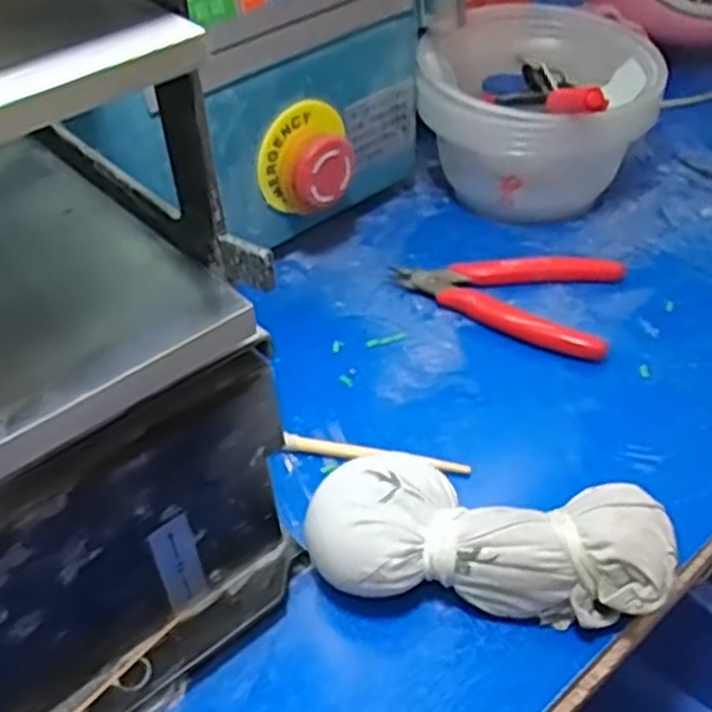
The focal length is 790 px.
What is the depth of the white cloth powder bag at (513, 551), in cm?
30.5
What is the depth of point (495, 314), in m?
0.418
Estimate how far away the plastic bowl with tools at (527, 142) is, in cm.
47.1
